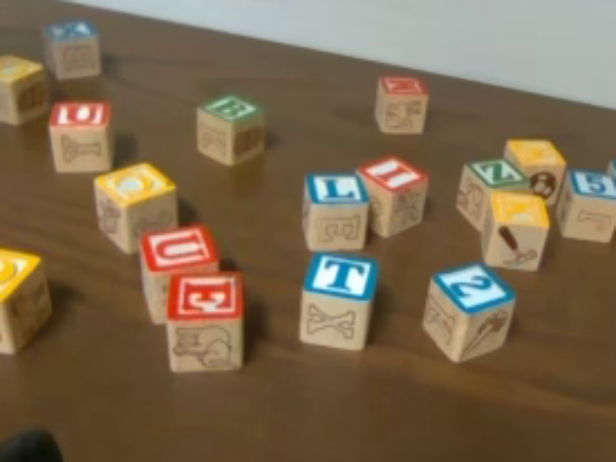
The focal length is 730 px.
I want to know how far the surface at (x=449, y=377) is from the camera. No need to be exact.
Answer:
Approximately 32 centimetres.
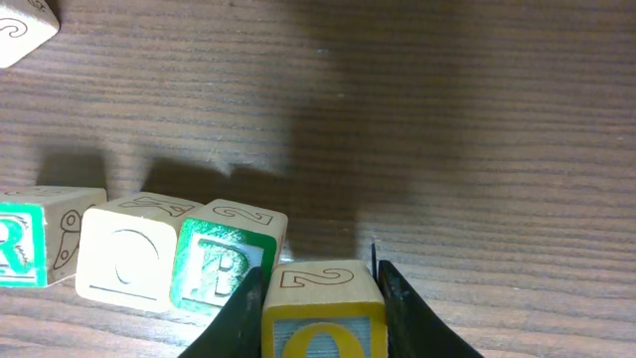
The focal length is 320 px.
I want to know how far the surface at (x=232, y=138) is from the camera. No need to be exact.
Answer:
Approximately 12 centimetres.
